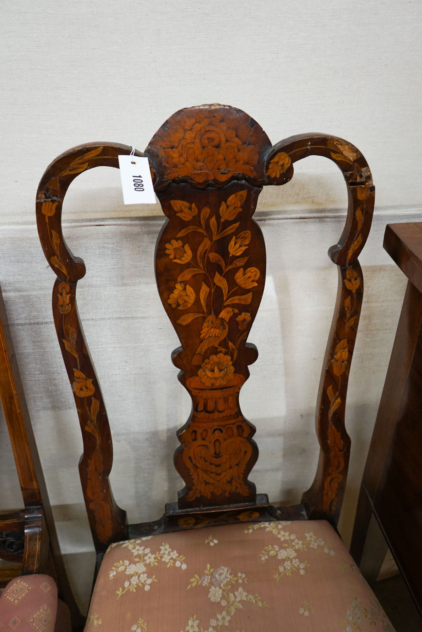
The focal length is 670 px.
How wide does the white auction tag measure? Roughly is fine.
4 cm
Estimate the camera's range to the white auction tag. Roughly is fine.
83 cm
